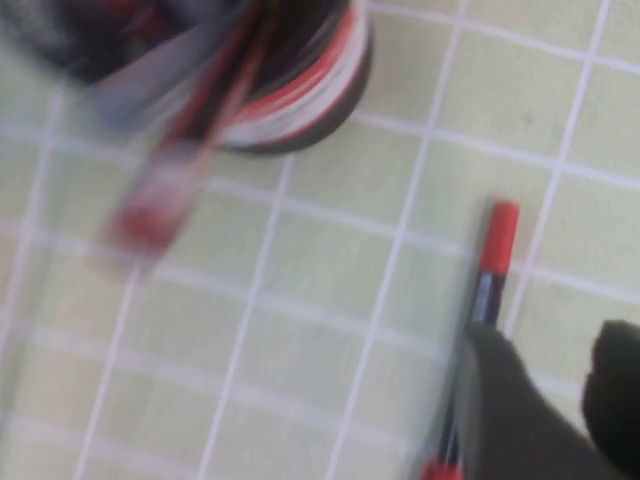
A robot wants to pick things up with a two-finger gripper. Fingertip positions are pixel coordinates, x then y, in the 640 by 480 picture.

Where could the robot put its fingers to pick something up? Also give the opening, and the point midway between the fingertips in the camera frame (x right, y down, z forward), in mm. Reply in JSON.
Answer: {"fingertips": [[450, 245], [539, 266]], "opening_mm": 33, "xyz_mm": [67, 4, 223]}

